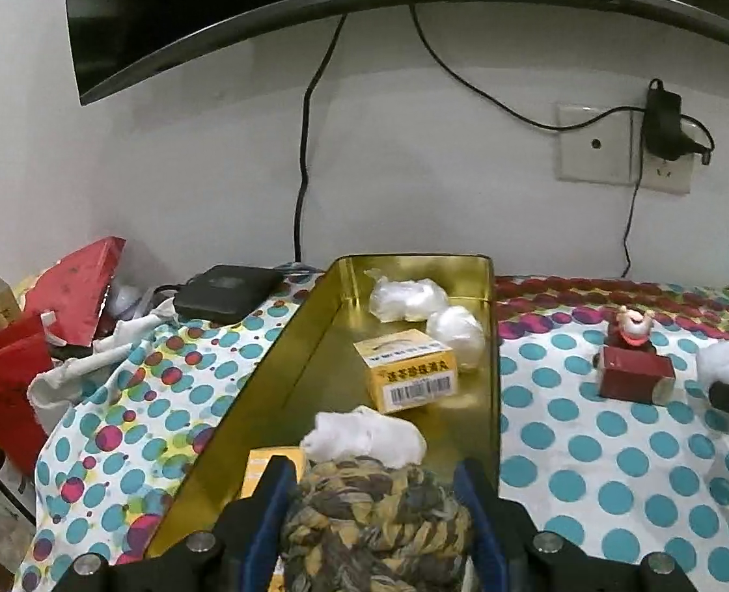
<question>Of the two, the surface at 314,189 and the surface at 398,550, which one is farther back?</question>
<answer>The surface at 314,189.</answer>
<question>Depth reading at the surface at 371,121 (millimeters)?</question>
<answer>407 millimetres.</answer>
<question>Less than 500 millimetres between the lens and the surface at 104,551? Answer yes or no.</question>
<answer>Yes.</answer>
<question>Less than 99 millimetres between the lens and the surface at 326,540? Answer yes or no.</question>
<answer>Yes.</answer>
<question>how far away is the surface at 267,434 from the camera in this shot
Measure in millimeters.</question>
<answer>265 millimetres.</answer>
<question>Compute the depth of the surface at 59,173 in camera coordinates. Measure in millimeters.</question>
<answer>510 millimetres.</answer>
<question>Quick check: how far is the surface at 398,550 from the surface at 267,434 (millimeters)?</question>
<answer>210 millimetres.</answer>
